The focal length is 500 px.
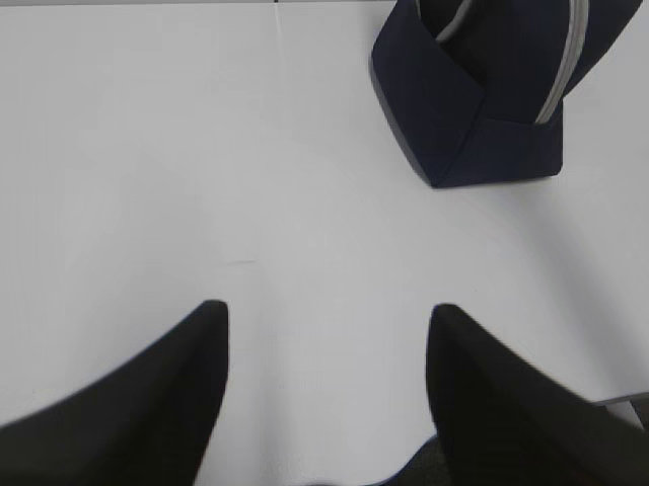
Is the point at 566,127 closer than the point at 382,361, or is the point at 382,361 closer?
the point at 382,361

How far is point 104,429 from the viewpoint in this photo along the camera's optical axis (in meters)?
0.063

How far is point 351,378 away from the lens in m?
0.380

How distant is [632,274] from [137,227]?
1.471 ft

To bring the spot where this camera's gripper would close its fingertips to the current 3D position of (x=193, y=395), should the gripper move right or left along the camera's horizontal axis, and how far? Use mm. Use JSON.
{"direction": "left", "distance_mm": 26}

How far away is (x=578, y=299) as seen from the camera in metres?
0.433

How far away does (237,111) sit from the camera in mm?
561

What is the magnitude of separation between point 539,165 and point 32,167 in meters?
0.500

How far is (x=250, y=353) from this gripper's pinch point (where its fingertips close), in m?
0.281

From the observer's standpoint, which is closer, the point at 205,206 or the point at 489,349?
the point at 489,349

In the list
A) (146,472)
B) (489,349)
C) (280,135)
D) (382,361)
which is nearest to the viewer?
(146,472)

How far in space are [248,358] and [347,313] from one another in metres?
0.088

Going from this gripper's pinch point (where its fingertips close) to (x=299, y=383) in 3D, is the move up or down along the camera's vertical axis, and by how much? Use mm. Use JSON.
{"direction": "down", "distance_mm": 86}

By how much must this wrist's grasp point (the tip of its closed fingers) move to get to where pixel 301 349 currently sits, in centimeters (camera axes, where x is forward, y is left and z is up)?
(27.2, 2.0, -6.5)

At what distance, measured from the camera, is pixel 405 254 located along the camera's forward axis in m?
0.455

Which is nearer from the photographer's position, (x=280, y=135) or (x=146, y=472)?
(x=146, y=472)

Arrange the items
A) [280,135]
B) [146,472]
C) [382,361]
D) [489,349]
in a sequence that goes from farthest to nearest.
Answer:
[280,135] > [382,361] > [489,349] > [146,472]

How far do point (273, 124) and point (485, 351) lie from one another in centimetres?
48.8

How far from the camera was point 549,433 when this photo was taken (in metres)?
0.067

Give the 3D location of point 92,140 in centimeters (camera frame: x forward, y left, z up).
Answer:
(51.5, 23.7, 8.9)

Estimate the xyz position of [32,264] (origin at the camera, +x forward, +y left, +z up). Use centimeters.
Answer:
(42.2, 24.4, -3.2)

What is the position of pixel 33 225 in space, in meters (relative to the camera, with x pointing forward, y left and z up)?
(0.445, 0.257, 0.001)

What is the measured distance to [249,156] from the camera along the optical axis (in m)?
0.520

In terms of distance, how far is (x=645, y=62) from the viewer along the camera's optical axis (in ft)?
2.210

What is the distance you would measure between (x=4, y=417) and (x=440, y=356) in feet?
1.181

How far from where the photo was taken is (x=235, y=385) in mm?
371

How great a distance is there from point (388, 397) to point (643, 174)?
1.249ft
